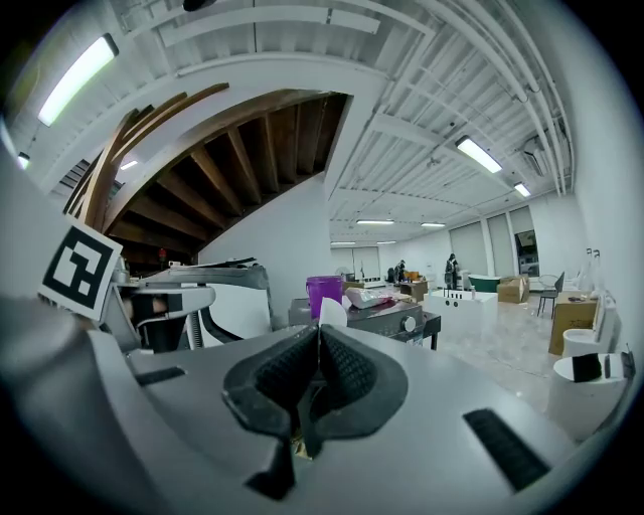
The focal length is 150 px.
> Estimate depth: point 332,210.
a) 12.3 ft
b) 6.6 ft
a) 12.3 ft
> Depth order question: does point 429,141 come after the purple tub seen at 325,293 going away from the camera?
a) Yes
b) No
a) Yes
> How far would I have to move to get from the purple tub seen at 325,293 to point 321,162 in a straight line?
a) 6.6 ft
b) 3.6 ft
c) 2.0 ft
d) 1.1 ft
a) 6.6 ft
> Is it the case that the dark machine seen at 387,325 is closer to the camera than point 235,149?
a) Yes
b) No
a) Yes
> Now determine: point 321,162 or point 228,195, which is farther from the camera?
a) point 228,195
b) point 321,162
b) point 321,162
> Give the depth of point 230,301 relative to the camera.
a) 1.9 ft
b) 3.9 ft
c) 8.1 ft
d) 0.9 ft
a) 1.9 ft
